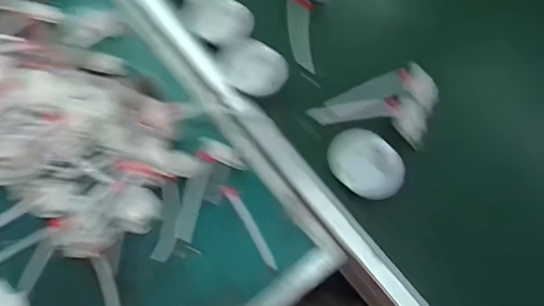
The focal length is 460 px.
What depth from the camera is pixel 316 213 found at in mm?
550

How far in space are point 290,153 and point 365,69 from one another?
0.733 ft

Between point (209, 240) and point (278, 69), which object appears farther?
point (278, 69)

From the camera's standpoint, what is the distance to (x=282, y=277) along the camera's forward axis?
53.0 cm

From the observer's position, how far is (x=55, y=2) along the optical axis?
64.8 centimetres

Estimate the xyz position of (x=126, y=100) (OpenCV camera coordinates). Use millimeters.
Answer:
(-182, -67, 570)

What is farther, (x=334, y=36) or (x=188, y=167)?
(x=334, y=36)

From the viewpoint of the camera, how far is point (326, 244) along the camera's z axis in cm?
54.2

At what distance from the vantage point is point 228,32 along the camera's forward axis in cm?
62.9

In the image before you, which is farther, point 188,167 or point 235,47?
point 235,47

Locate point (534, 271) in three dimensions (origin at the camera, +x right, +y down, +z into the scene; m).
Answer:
(0.329, 0.149, 0.584)

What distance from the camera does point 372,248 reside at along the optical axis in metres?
0.530

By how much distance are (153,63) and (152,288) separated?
0.289 metres

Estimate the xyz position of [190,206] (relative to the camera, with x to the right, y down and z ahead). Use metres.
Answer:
(-0.097, 0.064, 0.545)

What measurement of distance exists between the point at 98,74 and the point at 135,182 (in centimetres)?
15.0

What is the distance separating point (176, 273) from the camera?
0.528 metres

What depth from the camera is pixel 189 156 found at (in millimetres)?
554

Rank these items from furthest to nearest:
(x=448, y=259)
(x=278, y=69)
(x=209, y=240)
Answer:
(x=448, y=259)
(x=278, y=69)
(x=209, y=240)

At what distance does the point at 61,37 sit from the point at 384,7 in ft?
1.470

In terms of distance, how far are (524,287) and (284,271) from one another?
0.324m

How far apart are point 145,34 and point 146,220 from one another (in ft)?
0.852

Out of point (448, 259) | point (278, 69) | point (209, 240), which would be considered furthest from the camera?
point (448, 259)

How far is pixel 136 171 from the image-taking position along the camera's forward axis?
54.5 cm
